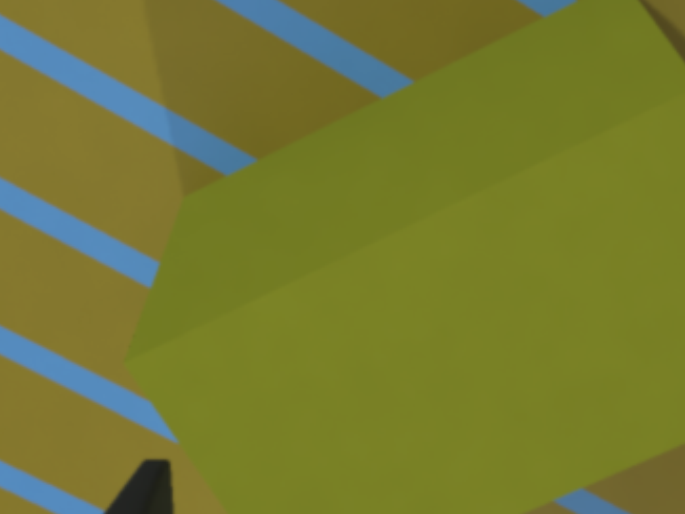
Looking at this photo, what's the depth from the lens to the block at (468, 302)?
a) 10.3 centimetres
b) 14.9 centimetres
b
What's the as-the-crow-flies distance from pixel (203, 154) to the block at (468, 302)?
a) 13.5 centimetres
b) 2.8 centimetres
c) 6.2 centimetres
c
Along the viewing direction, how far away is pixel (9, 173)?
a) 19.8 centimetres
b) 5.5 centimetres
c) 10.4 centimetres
a
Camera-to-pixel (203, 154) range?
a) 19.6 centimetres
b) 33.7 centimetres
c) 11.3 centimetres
a
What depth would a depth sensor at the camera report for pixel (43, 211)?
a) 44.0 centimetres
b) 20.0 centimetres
b
